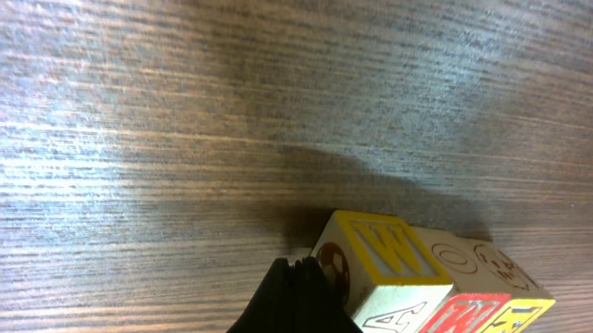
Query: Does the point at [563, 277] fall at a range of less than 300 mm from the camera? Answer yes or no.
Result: yes
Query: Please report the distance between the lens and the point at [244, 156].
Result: 80 mm
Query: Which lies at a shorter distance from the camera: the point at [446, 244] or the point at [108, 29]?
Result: the point at [108, 29]
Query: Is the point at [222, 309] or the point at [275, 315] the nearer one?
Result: the point at [275, 315]
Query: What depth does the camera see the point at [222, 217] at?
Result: 89 mm
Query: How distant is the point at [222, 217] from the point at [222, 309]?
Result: 46 mm
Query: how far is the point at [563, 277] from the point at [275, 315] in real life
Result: 208 mm
